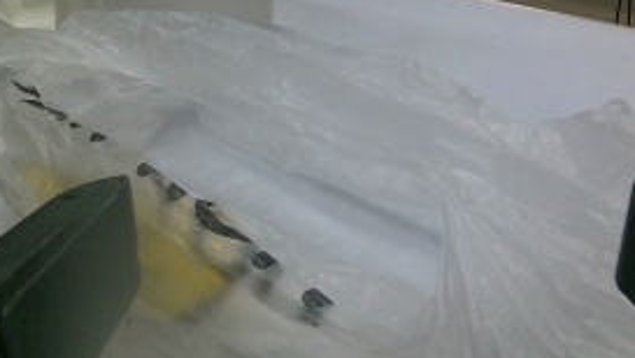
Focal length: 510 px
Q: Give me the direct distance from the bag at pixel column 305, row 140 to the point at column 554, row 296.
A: around 0.159 meters
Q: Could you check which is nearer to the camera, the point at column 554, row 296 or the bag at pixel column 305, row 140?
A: the point at column 554, row 296
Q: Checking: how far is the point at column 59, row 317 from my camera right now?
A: around 0.068 meters
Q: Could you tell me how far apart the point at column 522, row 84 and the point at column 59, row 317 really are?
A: around 0.353 meters
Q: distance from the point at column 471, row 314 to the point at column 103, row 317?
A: around 0.153 meters
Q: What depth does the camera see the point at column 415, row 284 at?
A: around 0.215 meters
